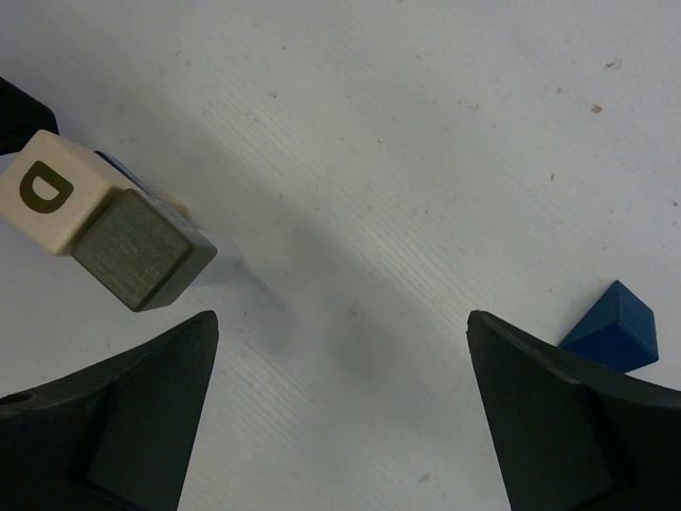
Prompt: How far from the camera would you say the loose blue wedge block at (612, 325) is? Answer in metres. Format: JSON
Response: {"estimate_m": 0.209}

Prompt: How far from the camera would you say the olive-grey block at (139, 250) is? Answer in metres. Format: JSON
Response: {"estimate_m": 0.131}

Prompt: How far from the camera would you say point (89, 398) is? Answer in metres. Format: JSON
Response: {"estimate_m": 0.075}

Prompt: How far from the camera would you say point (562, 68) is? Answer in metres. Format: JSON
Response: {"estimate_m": 0.237}

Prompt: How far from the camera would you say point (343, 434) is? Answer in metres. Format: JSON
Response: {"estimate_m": 0.232}

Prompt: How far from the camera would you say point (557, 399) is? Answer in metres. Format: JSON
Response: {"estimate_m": 0.087}

